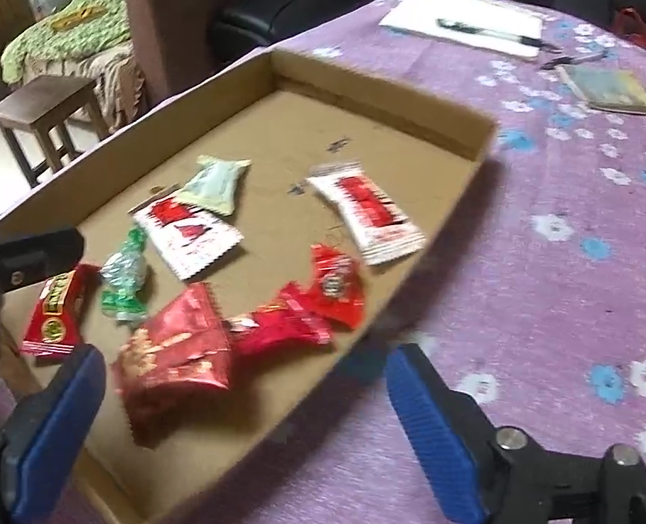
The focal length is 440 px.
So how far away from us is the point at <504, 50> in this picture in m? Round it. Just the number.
0.42
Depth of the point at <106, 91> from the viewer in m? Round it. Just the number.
1.42
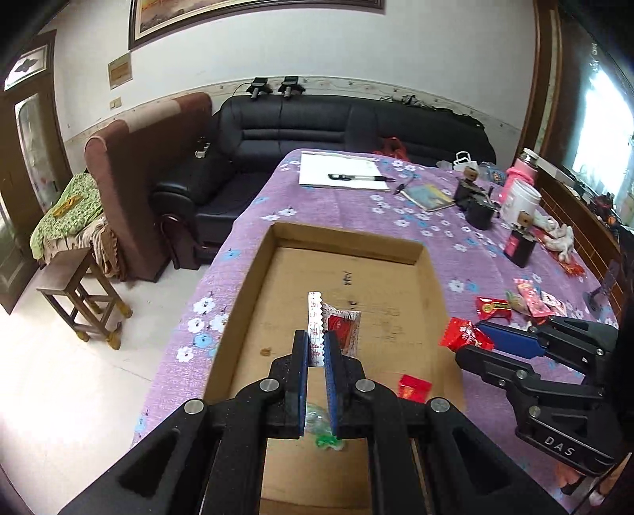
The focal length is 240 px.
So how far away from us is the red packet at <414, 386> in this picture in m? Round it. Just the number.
0.19
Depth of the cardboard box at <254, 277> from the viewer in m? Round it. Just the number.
0.26
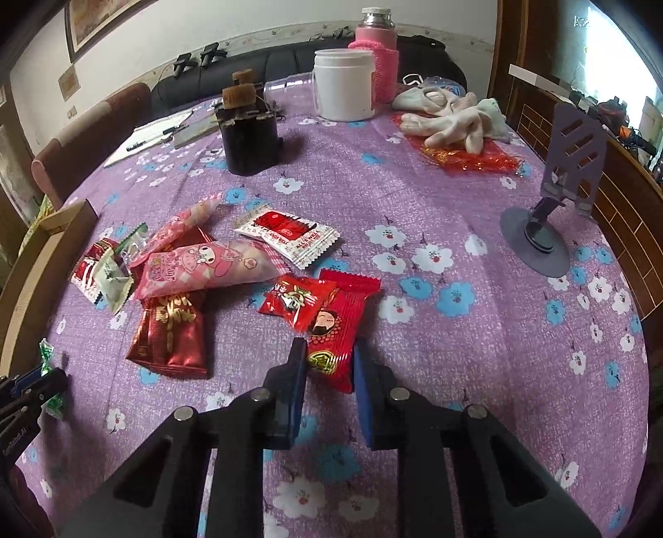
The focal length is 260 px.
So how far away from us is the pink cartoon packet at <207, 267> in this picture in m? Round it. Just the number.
0.13
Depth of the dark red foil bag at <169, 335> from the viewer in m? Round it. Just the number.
0.12
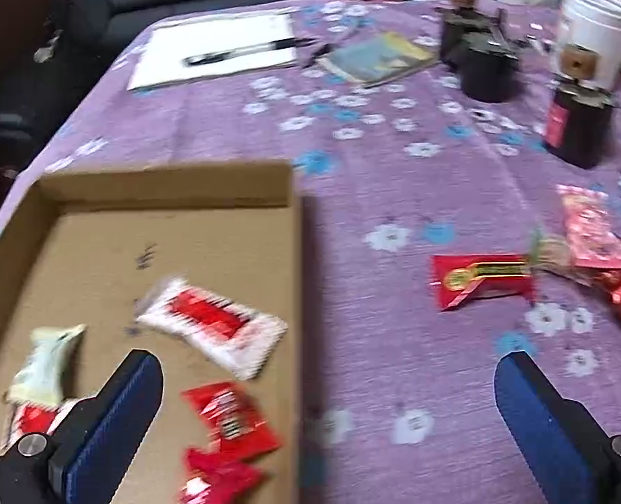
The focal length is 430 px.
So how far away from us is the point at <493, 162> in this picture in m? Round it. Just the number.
0.31
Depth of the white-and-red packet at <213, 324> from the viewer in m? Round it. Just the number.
0.22
